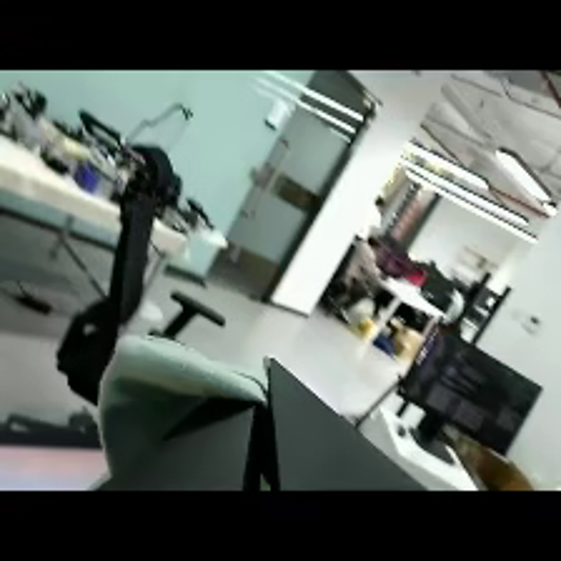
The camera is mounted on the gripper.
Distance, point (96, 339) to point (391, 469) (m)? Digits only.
1.251

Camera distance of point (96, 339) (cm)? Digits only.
129.8

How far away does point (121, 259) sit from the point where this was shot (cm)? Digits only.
127.2

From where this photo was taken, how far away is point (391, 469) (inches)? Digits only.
4.3

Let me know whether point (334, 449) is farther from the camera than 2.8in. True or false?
True.

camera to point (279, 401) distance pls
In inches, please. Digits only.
5.4

